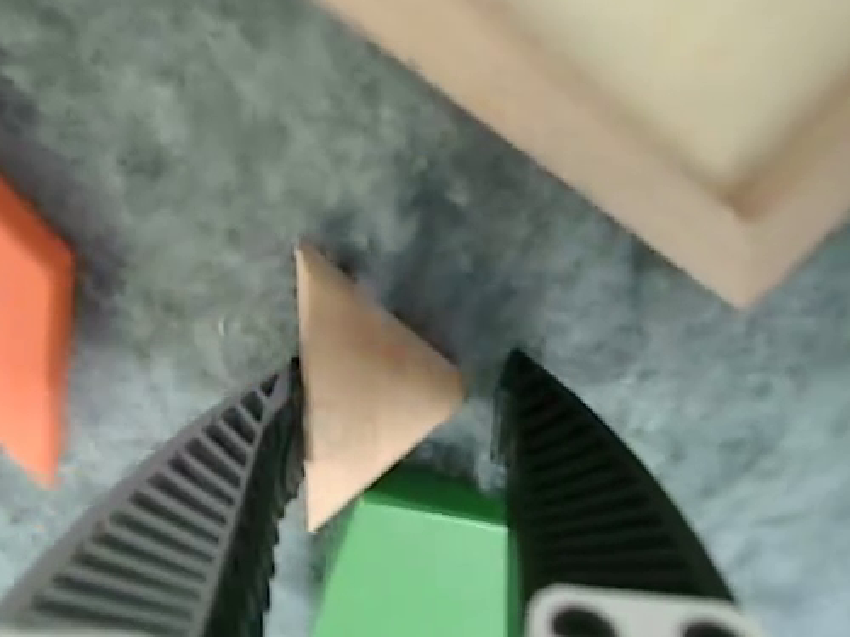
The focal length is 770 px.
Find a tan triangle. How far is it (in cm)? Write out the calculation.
Location: (383, 389)
Endpoints: (305, 387), (461, 380)
Apparent span = √((461 - 305)² + (387 - 380)²) = 156 px
Actual span ≈ 2.6 cm
Distance = focal length · actual span / apparent span = 770 · 2.6 / 156 = 12.8 cm
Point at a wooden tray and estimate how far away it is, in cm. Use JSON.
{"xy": [699, 50], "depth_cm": 10.6}
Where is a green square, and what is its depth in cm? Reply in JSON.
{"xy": [417, 568], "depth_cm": 13.5}
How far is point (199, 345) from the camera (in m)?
0.118
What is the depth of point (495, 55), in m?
0.101
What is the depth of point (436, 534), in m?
0.132
